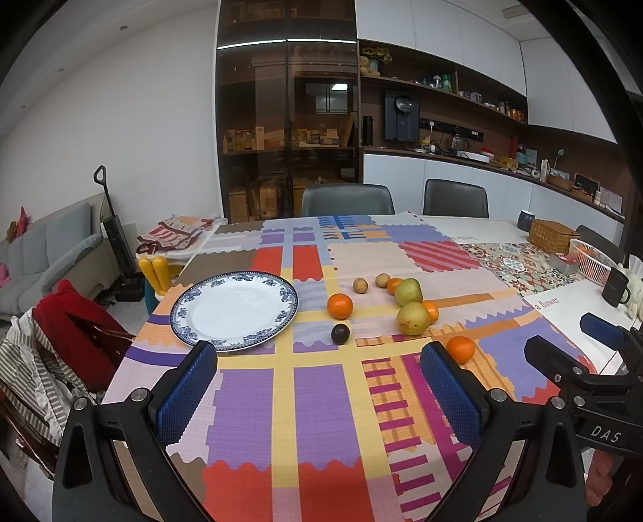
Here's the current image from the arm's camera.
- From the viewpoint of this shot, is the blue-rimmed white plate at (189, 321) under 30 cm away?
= no
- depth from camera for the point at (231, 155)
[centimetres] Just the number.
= 130.3
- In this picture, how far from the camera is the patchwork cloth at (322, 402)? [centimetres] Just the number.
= 24.9
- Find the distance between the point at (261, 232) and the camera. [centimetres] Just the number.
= 73.9
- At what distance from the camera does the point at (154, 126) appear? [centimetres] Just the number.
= 129.1
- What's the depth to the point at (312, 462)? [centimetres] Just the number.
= 18.4
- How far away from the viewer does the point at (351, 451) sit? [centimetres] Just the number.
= 19.4
